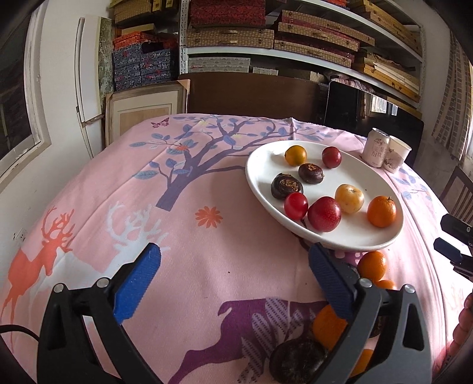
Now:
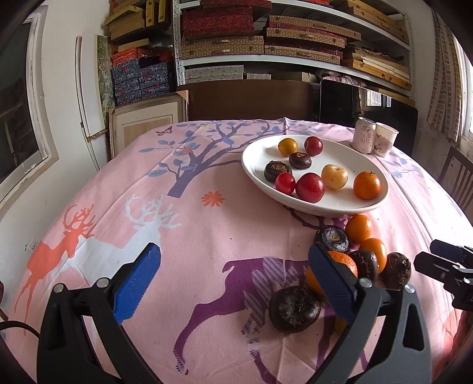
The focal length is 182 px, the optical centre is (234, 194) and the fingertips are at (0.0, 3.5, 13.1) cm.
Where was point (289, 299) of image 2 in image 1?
[293, 355]
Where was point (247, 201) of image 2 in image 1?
[249, 222]
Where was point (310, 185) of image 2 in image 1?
[326, 213]
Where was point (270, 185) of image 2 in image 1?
[276, 203]
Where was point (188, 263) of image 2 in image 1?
[177, 301]
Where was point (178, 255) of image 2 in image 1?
[165, 289]
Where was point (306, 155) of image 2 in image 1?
[318, 169]
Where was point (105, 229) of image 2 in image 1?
[84, 244]
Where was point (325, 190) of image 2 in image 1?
[340, 217]
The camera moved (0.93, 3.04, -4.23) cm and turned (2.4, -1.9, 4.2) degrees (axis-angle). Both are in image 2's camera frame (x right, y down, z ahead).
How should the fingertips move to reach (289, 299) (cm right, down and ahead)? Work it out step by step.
In image 1: (293, 355)
Lens distortion: too large to triangulate
Estimated depth ≈ 11.9 cm
Right of the camera ≈ 4.3 cm
Down from the camera ≈ 8.1 cm
Offset = (right, down, depth) − fingertips = (4.3, 8.1, 11.9) − (0.0, 3.5, 13.1) = (4.3, 4.6, -1.2) cm
If I closed now, would that point be between the fingertips? no
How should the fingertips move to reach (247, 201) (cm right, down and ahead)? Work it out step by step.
In image 1: (249, 222)
Lens distortion: small
With the camera's turn undone = (249, 222) rotated by (-2.4, 1.9, -4.2) degrees = (258, 229)
Parallax in y = 229 − 201 = 28 px
Pixels from centre = 229 − 194 = 35 px
Depth = (focal length × move down − pixels from centre × move ahead) / parallax = (182 × 3.04 − 35 × (-4.23)) / 28 = (553.28 − (-148.05)) / 28 = 701.33 / 28 = 25.0 cm
Right of the camera = (x − centre x) × depth / focal length = (247 − 234) × 25.0 / 182 = 1.8 cm
Down from the camera = (y − centre y) × depth / focal length = (201 − 194) × 25.0 / 182 = 1.0 cm
Offset = (right, down, depth) − fingertips = (1.8, 1.0, 25.0) − (0.0, 3.5, 13.1) = (1.8, -2.5, 11.9) cm
If I closed now, would that point be between the fingertips? no
